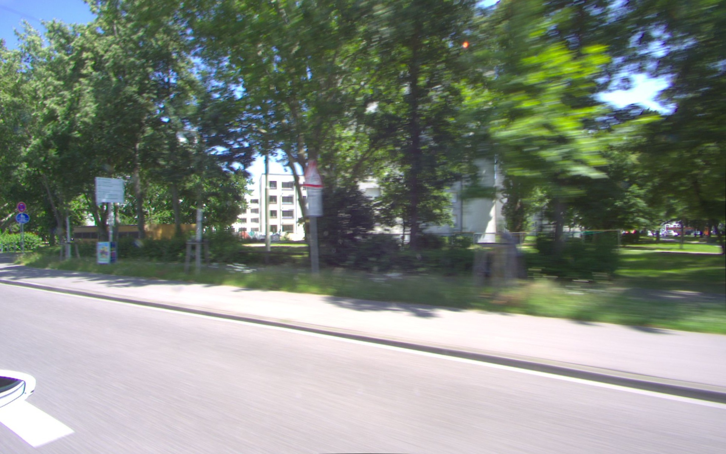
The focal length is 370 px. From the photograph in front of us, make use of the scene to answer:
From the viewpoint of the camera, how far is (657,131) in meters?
11.3

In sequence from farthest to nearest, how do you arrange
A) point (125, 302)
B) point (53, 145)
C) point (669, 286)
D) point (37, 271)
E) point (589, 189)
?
point (53, 145) > point (37, 271) > point (589, 189) > point (669, 286) > point (125, 302)

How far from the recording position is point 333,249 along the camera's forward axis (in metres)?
14.5

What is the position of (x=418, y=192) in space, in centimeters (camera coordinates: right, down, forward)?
(192, -141, 1299)

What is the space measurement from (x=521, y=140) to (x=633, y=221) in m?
34.3

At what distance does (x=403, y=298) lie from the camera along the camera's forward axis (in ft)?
25.8

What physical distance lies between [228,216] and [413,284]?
112 ft

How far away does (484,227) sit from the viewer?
46805 millimetres

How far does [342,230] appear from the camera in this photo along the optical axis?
14.3 meters

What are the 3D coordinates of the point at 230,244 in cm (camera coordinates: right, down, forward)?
(-683, 54, 1908)

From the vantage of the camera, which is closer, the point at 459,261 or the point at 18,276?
the point at 459,261

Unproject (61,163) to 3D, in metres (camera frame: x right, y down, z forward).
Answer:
(-13.76, -3.08, 16.92)

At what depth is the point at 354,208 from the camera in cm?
1444

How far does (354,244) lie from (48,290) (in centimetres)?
958

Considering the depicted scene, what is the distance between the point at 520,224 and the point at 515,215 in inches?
45.0

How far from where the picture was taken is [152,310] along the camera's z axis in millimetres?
7966

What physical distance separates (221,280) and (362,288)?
15.6ft

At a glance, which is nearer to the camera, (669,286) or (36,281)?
(669,286)

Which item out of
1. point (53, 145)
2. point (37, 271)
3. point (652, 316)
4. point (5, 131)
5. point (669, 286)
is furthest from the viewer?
point (5, 131)

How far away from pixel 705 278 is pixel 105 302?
18270 millimetres

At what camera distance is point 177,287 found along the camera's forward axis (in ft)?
34.4

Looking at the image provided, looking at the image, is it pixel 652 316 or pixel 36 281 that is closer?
pixel 652 316

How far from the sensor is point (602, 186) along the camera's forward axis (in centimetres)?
1022
